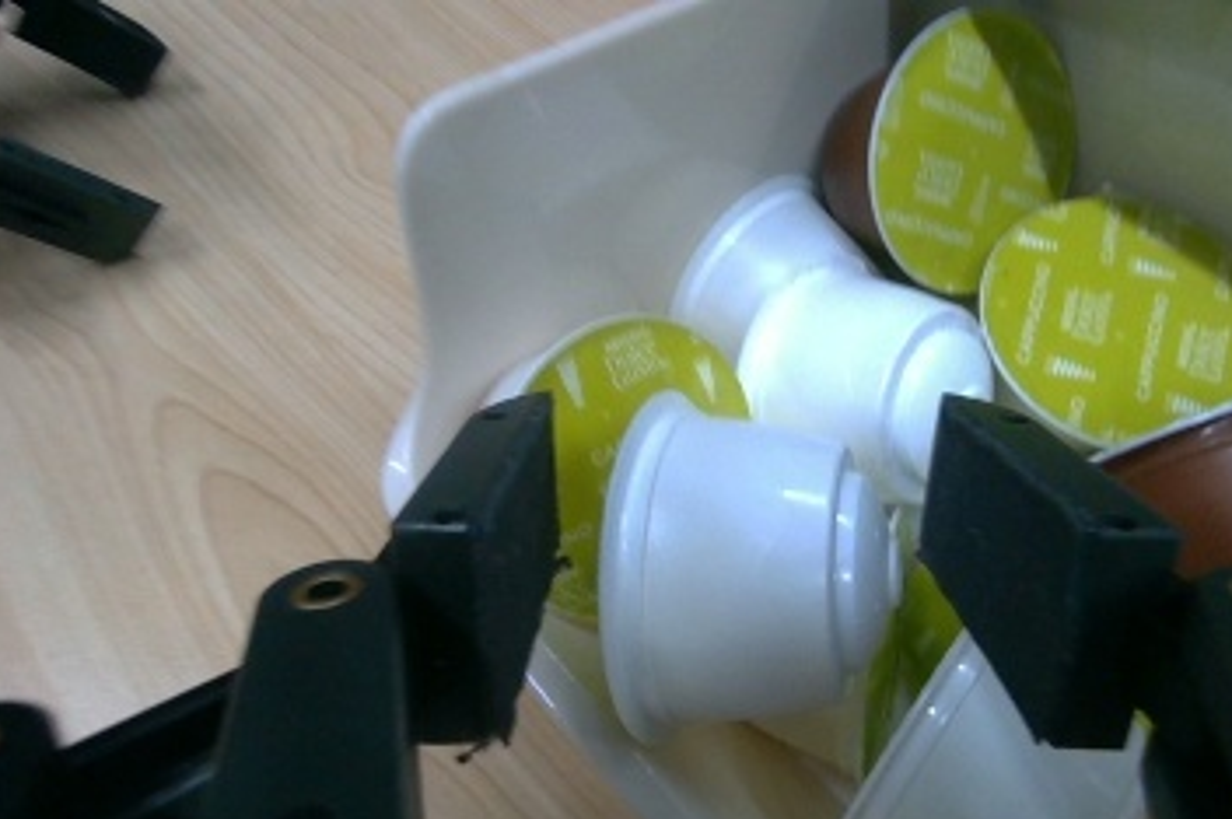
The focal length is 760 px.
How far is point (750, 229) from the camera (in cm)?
16.3
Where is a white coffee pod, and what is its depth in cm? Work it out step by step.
Pixel: (747, 551)
Edge pixels: (749, 425), (749, 719)
Apparent size = 719 − 425 = 294 px
Real size ≈ 3.9 cm
Depth = focal length × real size / apparent size = 760 × 3.9 / 294 = 10.1 cm
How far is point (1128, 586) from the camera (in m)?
0.067
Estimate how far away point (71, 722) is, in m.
0.154
